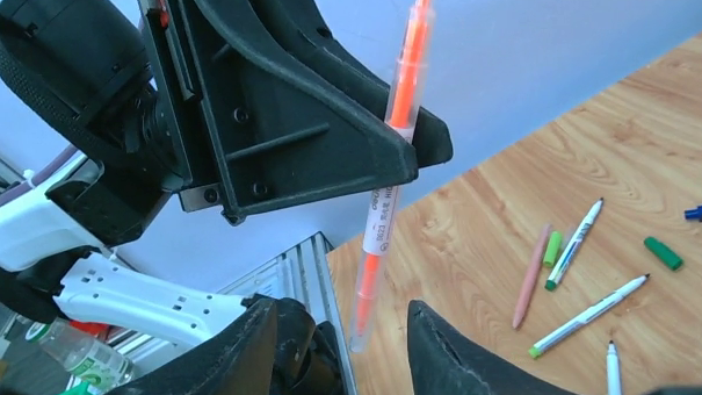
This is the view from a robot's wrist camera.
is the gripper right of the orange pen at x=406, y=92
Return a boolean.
False
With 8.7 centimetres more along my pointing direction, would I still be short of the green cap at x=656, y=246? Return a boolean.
True
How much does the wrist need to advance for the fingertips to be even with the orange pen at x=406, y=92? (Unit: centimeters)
Approximately 4.0 centimetres.
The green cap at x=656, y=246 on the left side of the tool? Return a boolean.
False
